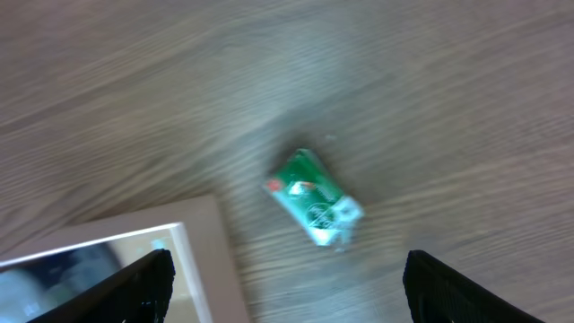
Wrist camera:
Q: Report fingertip-to-small green cardboard packet range. (in cm) Number only.
A: 18.9
